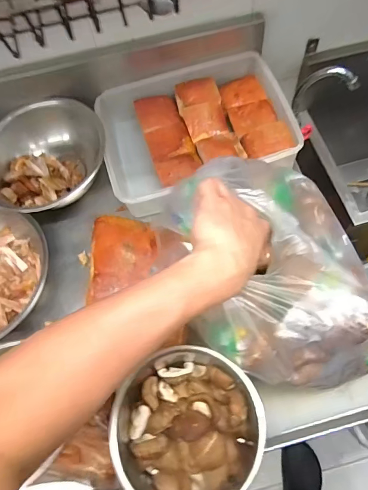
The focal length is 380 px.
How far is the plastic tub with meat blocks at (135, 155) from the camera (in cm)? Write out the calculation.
Opposite edges: (104, 161), (288, 100)
Physical size ~ 37.4 cm
Apparent size = sqrt((288 - 104)**2 + (161 - 100)**2) = 194 px
Depth = focal length * physical size / apparent size = 380 * 37.4 / 194 = 73.3 cm
